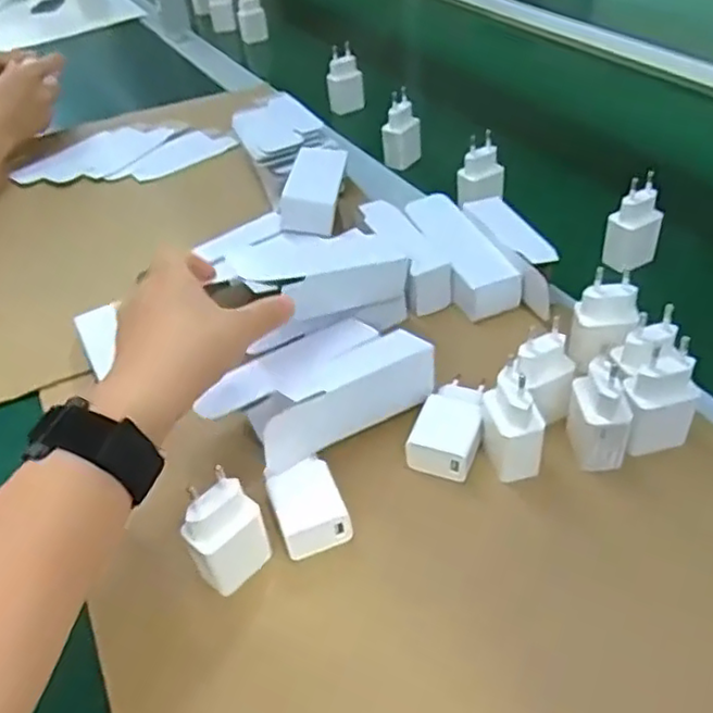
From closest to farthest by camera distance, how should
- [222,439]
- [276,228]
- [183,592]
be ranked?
1. [183,592]
2. [222,439]
3. [276,228]

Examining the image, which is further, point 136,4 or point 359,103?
point 136,4

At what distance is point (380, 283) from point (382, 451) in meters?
0.14

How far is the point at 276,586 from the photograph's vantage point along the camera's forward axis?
393 millimetres

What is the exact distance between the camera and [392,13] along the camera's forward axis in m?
1.41

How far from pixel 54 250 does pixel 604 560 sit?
0.65 metres

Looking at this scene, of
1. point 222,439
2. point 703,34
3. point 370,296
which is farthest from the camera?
point 703,34

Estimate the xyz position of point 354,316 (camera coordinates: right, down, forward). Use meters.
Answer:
(-0.001, -0.029, 0.516)

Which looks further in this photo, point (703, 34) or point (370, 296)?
point (703, 34)

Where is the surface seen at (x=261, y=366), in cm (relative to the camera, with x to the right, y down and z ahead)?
(-6.6, 0.7, 48.5)

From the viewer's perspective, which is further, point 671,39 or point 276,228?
point 671,39

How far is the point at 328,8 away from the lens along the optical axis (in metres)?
2.27

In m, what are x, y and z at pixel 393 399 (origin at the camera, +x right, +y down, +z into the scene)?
(0.025, 0.028, 0.461)

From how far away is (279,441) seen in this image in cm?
41.7

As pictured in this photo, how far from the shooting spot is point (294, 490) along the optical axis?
0.41 meters

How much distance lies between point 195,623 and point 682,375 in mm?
312

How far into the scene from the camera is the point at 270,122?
0.76 m

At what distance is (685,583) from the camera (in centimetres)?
40.2

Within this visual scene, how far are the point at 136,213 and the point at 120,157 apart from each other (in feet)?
0.26

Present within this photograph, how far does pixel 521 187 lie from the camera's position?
1.35 meters

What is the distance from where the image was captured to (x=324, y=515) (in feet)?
1.32

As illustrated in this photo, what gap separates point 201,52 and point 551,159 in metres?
0.65

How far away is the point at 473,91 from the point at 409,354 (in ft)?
3.40
